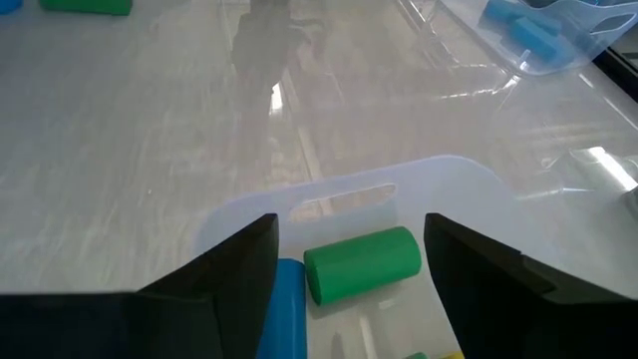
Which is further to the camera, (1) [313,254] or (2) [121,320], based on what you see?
(1) [313,254]

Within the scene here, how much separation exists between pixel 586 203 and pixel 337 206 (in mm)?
210

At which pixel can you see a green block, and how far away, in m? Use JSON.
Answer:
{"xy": [361, 263], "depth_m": 0.172}

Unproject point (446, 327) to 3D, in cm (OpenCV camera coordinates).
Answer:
(7.6, 8.8, 19.1)

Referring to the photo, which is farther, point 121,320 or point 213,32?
point 213,32

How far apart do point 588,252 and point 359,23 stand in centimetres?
31.1

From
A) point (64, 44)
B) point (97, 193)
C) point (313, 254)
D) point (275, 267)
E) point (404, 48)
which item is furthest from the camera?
point (404, 48)

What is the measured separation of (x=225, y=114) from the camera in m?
0.265

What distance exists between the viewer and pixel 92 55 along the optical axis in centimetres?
28.3

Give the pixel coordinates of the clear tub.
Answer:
[438,199]

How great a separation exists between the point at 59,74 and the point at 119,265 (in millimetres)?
185

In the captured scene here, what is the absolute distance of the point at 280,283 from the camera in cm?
15.8

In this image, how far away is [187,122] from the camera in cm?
25.5

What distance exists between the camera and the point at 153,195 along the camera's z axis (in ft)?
0.704

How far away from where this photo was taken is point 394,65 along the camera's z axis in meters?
0.335

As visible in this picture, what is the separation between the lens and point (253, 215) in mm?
216

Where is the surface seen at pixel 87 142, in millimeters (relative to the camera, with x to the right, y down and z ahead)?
(-167, -27, 231)

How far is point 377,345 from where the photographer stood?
0.181 m

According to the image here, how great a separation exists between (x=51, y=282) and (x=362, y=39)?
338 mm
